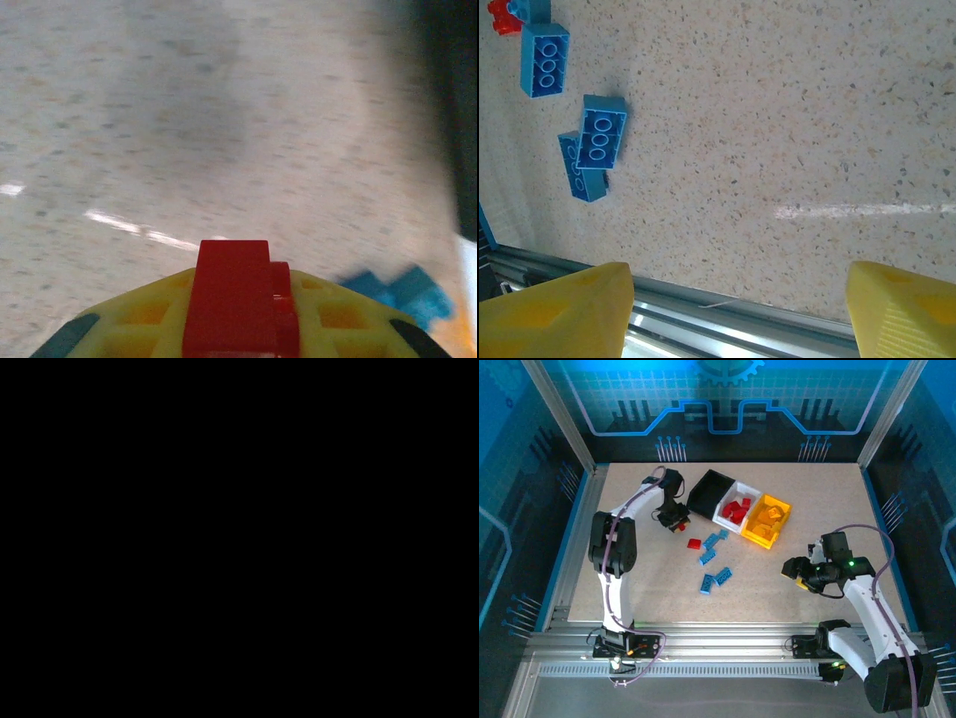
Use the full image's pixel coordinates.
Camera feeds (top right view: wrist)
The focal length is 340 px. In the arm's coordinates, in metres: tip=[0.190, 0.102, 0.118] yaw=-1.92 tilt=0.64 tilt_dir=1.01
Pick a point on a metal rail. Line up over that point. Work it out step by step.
Metal rail: at (715, 318)
Going straight down, the gripper lands at: (863, 160)
Error right in the picture ≈ -0.111 m
Error up in the picture ≈ -0.175 m
Picture right, in the arm's axes = (cos(yaw), sin(yaw)) = (cos(-1.92), sin(-1.92)) = (-0.342, -0.940)
Picture up, in the arm's axes = (-sin(yaw), cos(yaw)) = (0.940, -0.342)
Move = error right × picture right + error up × picture up = -0.111 × (-0.342, -0.940) + (-0.175) × (0.940, -0.342) = (-0.127, 0.164) m
Target = tip + move = (0.190, 0.102) + (-0.127, 0.164) = (0.063, 0.266) m
Length of the move = √((-0.127)² + 0.164²) = 0.207 m
Already lined up (within 0.02 m)? 0.207 ≥ 0.02, so no
